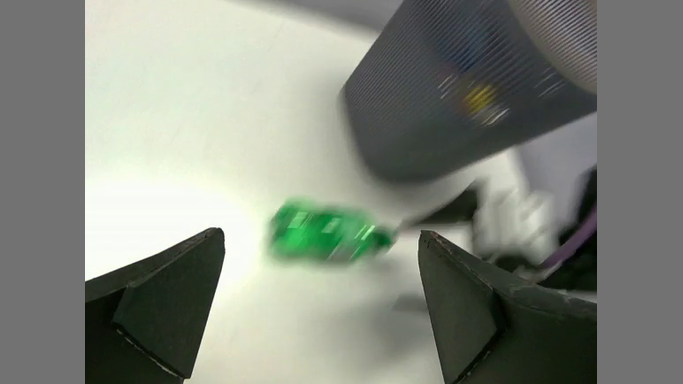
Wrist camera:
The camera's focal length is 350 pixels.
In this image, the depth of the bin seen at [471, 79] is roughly 0.350 metres.
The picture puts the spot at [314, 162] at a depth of 0.499 metres.
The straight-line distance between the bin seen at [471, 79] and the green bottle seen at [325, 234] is 0.227 metres.
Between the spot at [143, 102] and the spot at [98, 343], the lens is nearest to the spot at [98, 343].
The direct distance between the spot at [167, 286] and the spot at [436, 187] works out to 0.558 metres.
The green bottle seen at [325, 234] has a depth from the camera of 0.406 metres.
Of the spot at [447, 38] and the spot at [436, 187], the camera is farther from the spot at [436, 187].
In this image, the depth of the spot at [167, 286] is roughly 0.099 metres.
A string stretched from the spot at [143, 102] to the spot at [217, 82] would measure 0.100 metres.
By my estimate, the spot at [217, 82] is 0.464 metres from the camera.
